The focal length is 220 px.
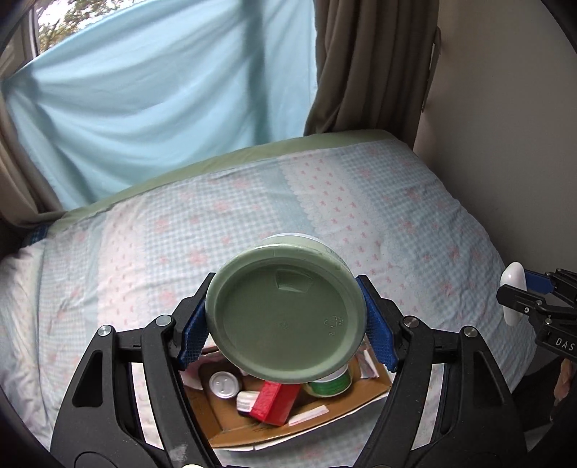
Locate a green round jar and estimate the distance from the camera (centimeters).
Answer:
(285,313), 8.1 centimeters

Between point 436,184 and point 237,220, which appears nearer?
point 237,220

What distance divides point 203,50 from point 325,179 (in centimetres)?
62.1

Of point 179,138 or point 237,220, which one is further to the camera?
point 179,138

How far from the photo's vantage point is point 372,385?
273mm

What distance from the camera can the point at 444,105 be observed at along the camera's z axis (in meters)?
0.63

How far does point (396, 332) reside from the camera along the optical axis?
6.5 centimetres

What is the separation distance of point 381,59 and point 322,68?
0.722ft

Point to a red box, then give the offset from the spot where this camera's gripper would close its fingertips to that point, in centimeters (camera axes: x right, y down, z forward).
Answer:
(276,401), offset (-1.9, 23.0, 11.3)

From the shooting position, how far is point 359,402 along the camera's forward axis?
23.6 cm

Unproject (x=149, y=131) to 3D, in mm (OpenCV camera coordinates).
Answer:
(-549, -348, 695)

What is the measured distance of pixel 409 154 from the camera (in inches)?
28.22

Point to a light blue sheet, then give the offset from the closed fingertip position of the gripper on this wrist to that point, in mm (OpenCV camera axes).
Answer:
(162, 94), offset (-458, -494, 483)

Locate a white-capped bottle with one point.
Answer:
(512,278)

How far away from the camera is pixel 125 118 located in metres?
0.60

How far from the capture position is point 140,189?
60.4 centimetres

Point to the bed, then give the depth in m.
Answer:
(361, 202), 0.573 m

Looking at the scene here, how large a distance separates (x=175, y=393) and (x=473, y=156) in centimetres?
95.9

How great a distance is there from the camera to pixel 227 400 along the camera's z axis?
0.30 metres

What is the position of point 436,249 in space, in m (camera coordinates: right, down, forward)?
(0.382, 0.075, 0.482)

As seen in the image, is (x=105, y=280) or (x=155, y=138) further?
(x=155, y=138)

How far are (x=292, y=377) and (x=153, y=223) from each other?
0.59 meters

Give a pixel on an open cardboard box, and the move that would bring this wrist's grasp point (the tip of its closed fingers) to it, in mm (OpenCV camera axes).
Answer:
(375, 387), offset (139, 234, 131)
